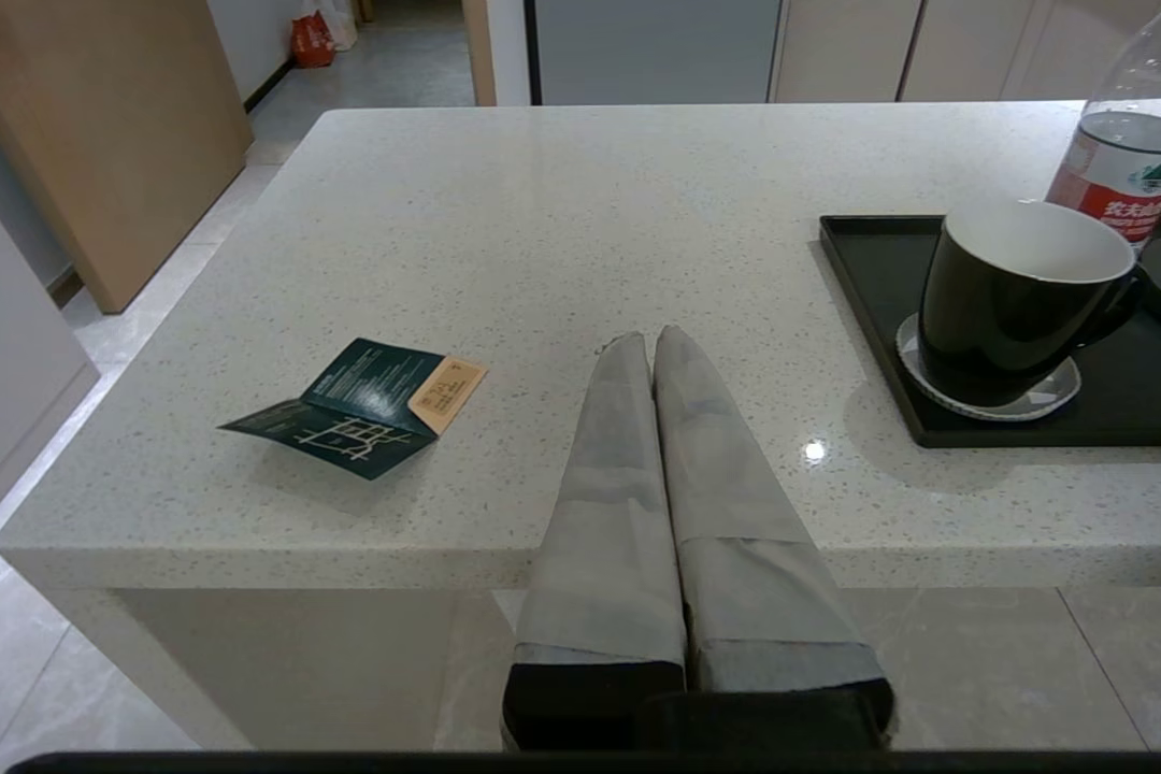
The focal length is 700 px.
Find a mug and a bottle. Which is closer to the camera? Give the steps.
Mug: at (1036, 283), depth ≈ 33.6 cm
Bottle: at (1150, 114), depth ≈ 39.0 cm
Depths: 33.6 < 39.0
Answer: mug
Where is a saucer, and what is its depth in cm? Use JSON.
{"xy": [1050, 393], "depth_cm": 40.7}
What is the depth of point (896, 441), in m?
0.399
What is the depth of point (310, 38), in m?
3.810
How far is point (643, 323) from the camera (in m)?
0.482
